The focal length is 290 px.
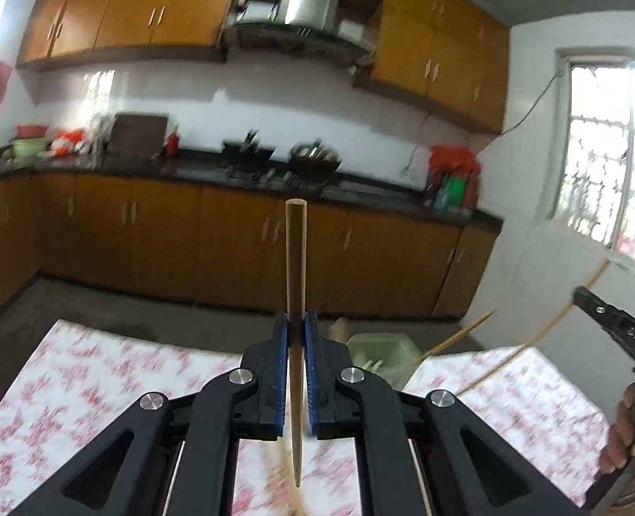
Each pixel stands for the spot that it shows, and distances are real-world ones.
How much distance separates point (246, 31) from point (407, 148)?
1.404m

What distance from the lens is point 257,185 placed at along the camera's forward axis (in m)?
1.373

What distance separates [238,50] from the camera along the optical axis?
59.67 inches

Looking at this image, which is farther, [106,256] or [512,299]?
[512,299]

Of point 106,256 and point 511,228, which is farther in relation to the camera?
point 511,228

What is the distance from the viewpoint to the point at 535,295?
1.425 meters

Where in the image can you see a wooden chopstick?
[296,261]

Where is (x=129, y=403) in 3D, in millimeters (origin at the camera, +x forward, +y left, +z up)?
(309, 261, -212)

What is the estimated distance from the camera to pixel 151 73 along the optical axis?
1439 millimetres

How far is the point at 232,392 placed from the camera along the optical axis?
0.221ft

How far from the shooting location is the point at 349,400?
0.072 meters

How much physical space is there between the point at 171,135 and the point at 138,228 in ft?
2.310

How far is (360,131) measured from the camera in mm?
1902

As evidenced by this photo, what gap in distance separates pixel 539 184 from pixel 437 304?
110.3cm

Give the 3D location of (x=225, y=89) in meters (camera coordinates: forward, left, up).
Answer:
(1.609, 0.590, 1.113)

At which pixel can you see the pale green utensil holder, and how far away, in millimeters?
(384, 352), 391 millimeters

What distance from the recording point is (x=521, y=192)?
5.210 feet

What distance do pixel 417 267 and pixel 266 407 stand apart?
1.797 m
